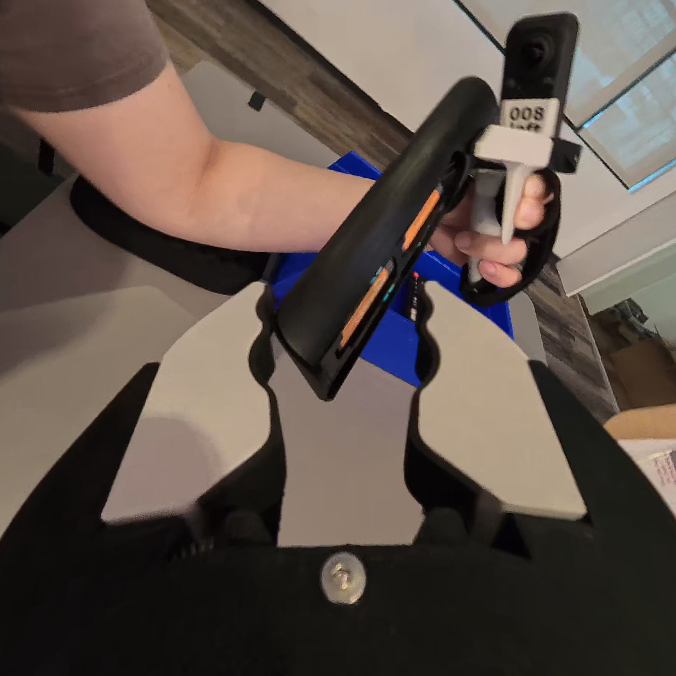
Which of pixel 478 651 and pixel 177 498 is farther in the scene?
pixel 177 498

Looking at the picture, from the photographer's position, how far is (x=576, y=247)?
10.725ft

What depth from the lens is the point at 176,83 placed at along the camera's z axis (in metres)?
0.280

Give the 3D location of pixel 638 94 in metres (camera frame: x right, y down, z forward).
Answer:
(1.954, -1.591, 2.337)

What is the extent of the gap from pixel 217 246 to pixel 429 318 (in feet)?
1.017

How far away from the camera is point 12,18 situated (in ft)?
0.671

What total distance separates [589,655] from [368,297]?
105 millimetres

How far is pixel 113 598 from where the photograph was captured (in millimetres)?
55

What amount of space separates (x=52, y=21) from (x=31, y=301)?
0.186 meters

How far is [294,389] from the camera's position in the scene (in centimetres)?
39.5

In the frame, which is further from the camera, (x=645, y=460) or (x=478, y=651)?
(x=645, y=460)

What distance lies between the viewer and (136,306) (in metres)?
0.340

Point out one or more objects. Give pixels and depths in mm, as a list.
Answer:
- white table [11, 345]: 279 mm
- blue bin [387, 349]: 432 mm
- remote [367, 244]: 134 mm

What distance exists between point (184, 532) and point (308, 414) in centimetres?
32.9

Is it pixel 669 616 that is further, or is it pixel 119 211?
pixel 119 211

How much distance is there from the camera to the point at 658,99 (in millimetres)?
2344

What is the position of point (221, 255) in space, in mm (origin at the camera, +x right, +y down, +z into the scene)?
(-116, -85, 388)

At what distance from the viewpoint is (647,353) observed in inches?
115.70
